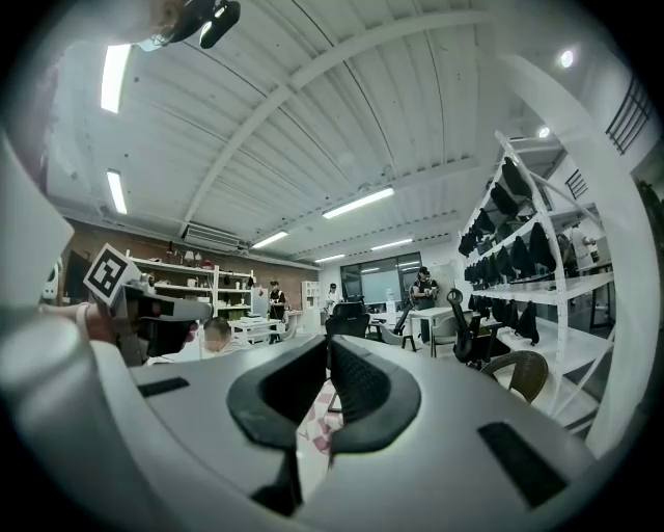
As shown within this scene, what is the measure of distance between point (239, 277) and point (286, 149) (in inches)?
142.56

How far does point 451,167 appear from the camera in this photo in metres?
1.748

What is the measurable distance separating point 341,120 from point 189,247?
14.770 ft

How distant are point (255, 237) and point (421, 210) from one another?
14.170 ft

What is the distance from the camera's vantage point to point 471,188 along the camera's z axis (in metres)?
2.273

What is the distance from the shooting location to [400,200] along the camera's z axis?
9.272 feet

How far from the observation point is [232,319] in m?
3.324

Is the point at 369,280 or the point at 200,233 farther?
the point at 369,280

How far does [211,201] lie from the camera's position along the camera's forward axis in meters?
2.339

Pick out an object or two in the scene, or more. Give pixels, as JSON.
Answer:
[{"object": "checked cloth", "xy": [314, 422]}]

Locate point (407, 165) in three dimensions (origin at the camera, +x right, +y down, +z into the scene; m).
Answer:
(1.097, -1.388, 1.953)

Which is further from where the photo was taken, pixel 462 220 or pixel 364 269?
pixel 364 269

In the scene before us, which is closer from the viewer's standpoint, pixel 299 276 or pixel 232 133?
pixel 232 133

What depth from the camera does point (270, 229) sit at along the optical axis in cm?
370.5

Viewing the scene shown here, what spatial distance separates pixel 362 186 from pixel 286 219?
6.648 ft

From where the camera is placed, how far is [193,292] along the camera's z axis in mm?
3023

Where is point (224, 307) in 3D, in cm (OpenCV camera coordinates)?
(-260.3, 111.8, 329.1)

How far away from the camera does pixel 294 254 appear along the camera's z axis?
539.1 centimetres
